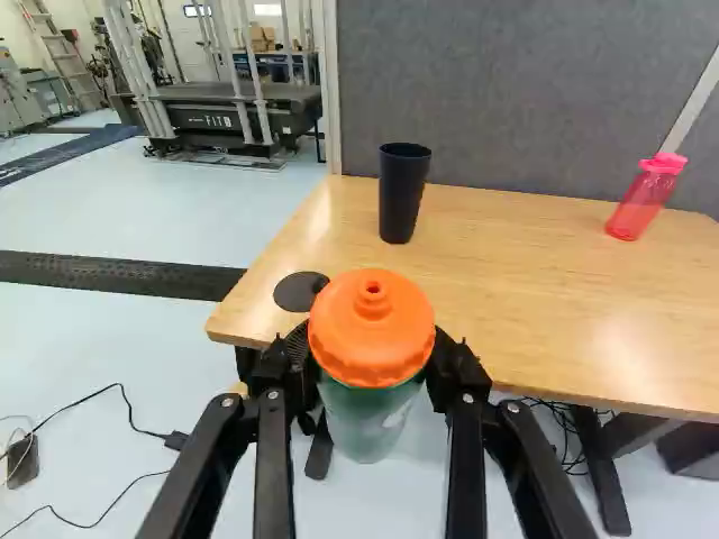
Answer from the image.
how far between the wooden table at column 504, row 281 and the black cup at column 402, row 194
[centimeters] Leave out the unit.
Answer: 23.4
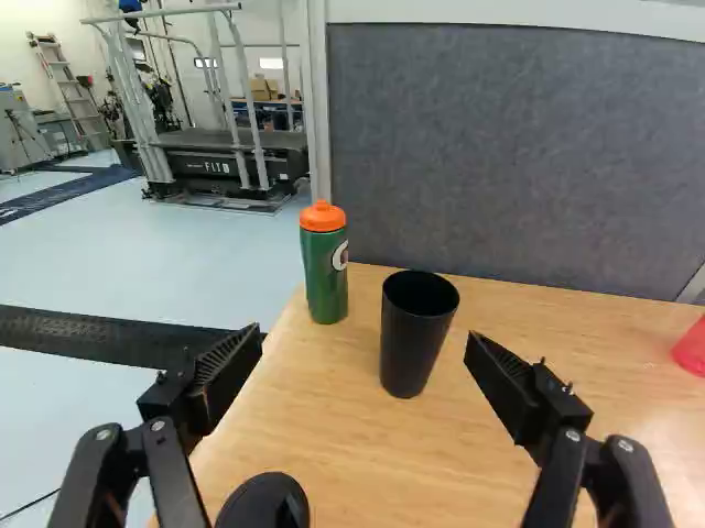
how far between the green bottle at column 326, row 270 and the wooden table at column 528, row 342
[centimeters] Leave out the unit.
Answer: 37.7
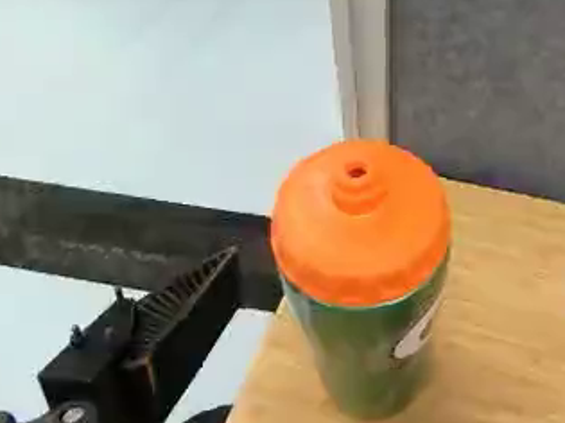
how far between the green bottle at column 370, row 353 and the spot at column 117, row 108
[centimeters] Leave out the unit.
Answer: 171.6
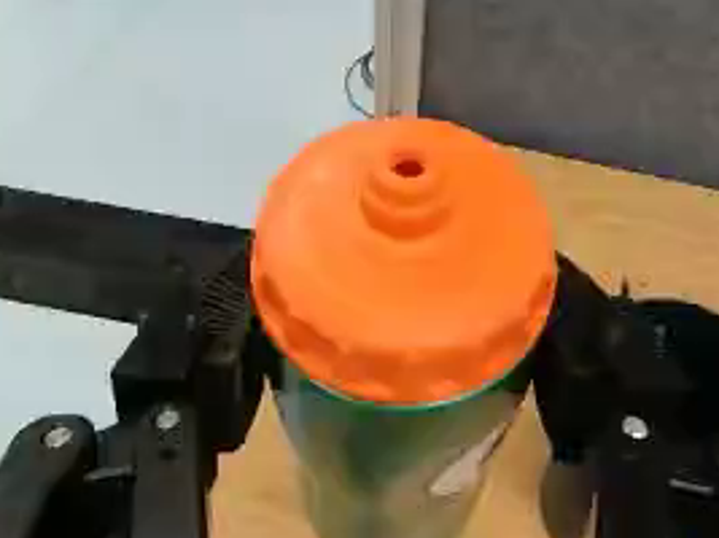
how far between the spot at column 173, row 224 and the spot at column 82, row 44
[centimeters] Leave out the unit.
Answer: 82.3
